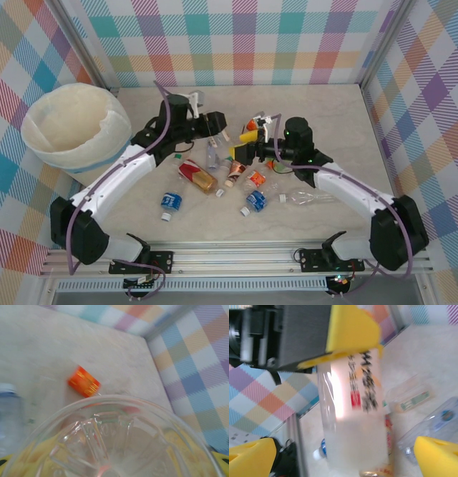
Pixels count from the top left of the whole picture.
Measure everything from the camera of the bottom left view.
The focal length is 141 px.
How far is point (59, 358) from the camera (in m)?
0.402
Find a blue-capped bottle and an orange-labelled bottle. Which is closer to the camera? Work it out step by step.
Blue-capped bottle: pixel (9, 409), depth ≈ 27.5 cm
Orange-labelled bottle: pixel (84, 382), depth ≈ 35.5 cm
Depths: 27.5 < 35.5
Closer to the camera: blue-capped bottle
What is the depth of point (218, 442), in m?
0.599
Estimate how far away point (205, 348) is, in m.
0.613
